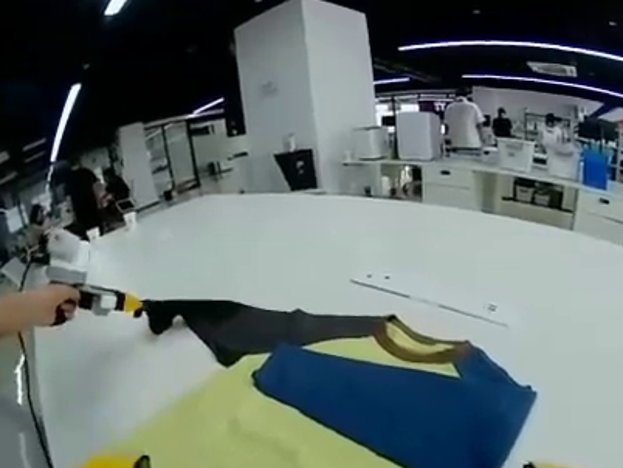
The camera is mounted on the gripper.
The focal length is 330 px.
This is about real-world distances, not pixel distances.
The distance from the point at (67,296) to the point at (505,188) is 4.827 metres.
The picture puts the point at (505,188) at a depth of 4.022 metres.
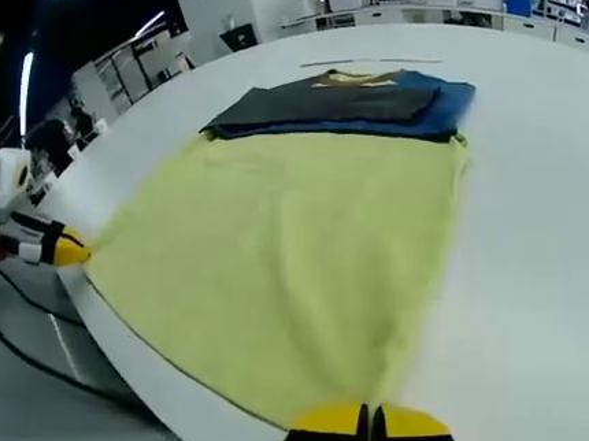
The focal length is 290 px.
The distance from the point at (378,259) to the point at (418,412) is 0.089 metres.
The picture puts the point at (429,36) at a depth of 0.591 metres.
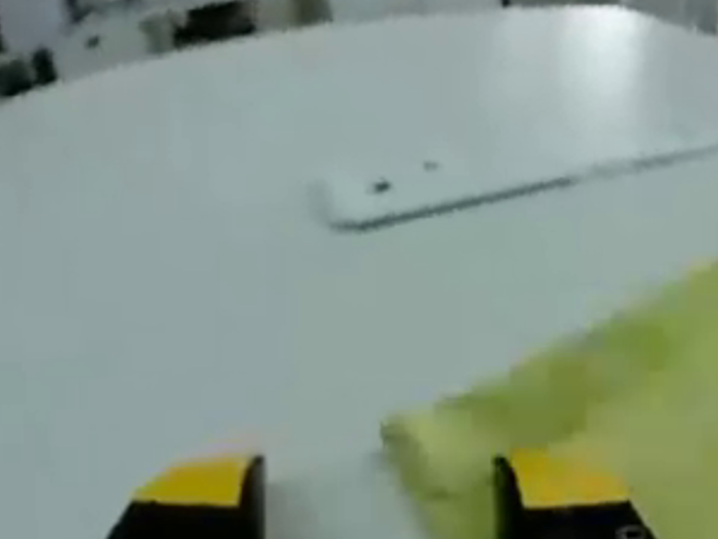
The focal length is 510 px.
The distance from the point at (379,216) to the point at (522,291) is 0.079 metres.
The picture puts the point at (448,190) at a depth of 0.245 metres.
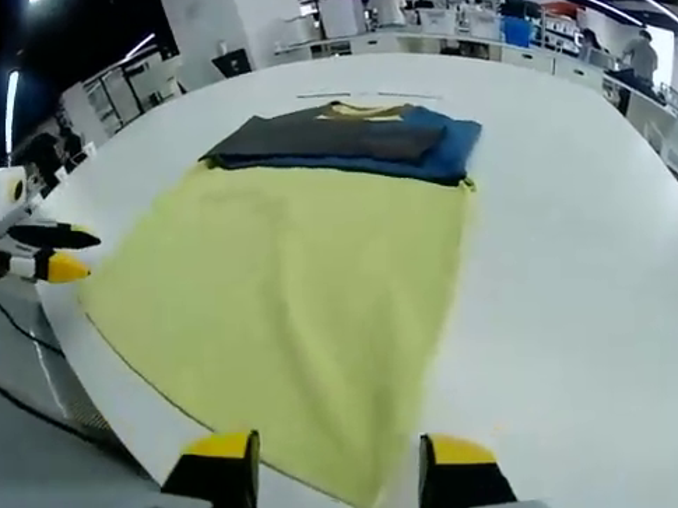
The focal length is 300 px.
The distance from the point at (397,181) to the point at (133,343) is 0.253 metres.
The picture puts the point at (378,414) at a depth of 0.119 metres.
